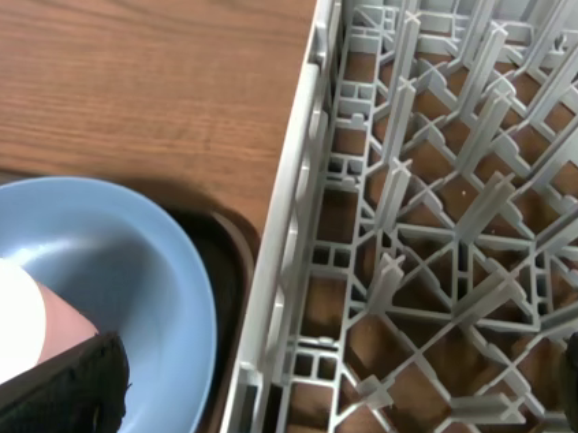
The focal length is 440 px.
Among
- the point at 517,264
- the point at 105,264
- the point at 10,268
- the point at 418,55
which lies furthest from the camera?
the point at 418,55

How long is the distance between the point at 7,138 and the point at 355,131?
26.3 cm

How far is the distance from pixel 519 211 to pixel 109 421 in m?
0.28

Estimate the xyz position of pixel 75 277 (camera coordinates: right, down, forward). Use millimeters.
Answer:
(-135, 39, 300)

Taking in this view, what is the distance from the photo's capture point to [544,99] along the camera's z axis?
297 mm

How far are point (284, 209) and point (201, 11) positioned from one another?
278mm

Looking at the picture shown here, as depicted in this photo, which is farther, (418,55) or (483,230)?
(418,55)

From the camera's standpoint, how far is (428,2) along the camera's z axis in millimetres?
358

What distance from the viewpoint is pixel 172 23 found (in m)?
0.40

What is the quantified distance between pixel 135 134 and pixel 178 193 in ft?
0.21

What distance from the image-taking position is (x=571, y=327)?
0.744 ft

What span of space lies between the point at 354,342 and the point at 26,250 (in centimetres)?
21.6

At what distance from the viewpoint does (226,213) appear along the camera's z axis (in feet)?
1.04

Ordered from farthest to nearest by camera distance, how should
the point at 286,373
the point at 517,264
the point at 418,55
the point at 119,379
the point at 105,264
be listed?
1. the point at 418,55
2. the point at 105,264
3. the point at 517,264
4. the point at 286,373
5. the point at 119,379

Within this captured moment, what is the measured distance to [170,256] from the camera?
0.927ft

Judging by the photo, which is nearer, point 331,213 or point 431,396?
point 431,396

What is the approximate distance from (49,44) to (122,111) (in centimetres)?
10.3

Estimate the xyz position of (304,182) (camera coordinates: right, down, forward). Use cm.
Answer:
(0.9, -1.8, 23.4)

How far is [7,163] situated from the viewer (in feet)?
1.14

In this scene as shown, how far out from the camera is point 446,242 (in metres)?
0.28

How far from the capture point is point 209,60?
378mm

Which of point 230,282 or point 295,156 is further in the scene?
point 230,282

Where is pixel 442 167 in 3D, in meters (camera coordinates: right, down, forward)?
(0.111, -0.036, 0.310)
